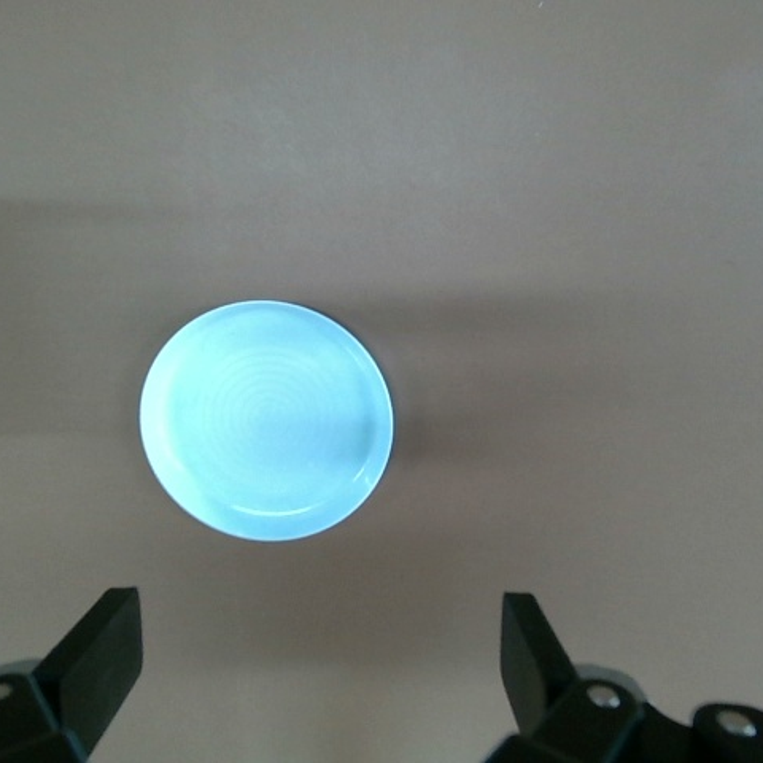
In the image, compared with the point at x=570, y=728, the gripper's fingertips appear higher.
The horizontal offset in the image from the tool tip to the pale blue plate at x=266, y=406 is 6.3 centimeters left.
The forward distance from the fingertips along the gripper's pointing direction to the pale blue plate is 30.4 centimeters.
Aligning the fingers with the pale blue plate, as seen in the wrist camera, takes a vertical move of 0.8 centimeters up.
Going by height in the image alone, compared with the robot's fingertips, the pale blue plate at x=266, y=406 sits higher.
